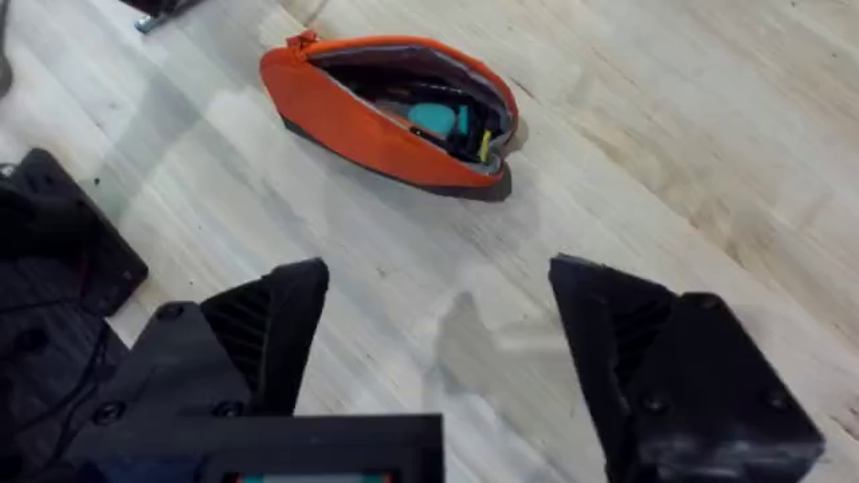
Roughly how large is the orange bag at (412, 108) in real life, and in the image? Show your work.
Physical span ~ 21.5 cm
Edges: (264, 55), (507, 143)
Span in pixels = sqrt((507 - 264)**2 + (143 - 55)**2) = 258 px
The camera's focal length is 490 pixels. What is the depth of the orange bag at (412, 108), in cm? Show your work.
Depth = focal length * physical span / span in pixels = 490 * 21.5 / 258 = 40.8 cm
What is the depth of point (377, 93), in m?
0.439
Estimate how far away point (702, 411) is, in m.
0.105
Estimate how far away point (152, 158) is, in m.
0.512
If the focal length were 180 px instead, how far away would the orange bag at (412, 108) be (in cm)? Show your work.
Depth = focal length * physical span / span in pixels = 180 * 21.5 / 258 = 15.0 cm
